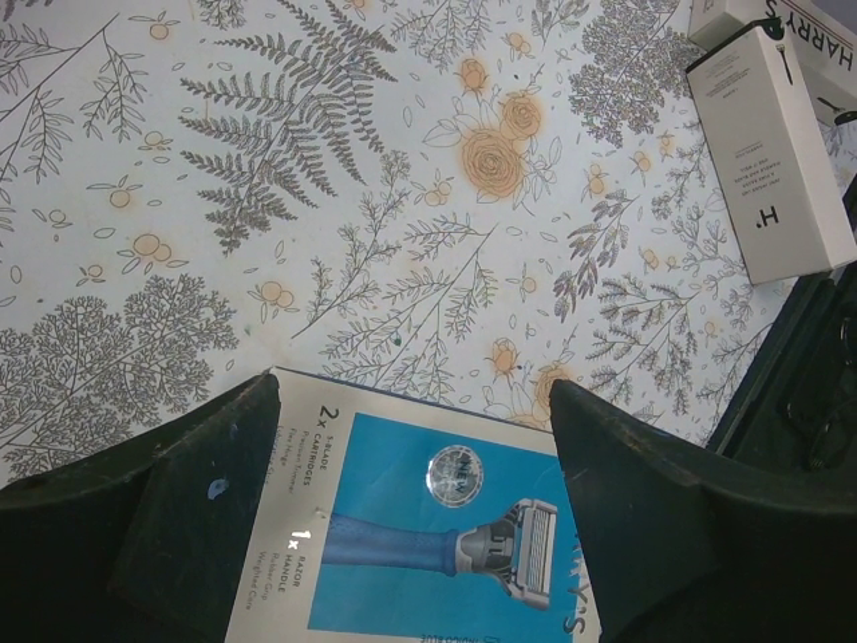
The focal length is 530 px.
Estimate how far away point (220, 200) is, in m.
0.257
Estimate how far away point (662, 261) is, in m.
0.357
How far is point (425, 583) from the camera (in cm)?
23.4
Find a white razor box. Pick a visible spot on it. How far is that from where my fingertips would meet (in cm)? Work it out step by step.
Where the fingertips would meet: pixel (413, 390), depth: about 14.9 cm
White razor box: pixel (771, 164), depth: about 34.6 cm
Ahead = object depth - fingertip depth = 34.6 - 14.9 = 19.7 cm
Right of the fingertips: about 23.8 cm
Down from the fingertips: about -12.6 cm
Total distance = sqrt(ahead^2 + right^2 + down^2) = sqrt(19.7^2 + 23.8^2 + (-12.6)^2) = 33.4 cm
